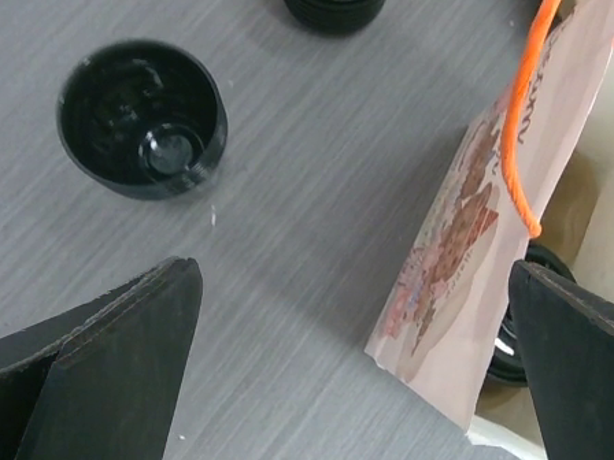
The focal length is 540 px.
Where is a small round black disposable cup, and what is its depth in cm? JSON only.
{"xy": [140, 110], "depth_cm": 35.8}
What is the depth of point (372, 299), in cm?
42.3
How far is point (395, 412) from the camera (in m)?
0.411
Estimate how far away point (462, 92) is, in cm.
46.3
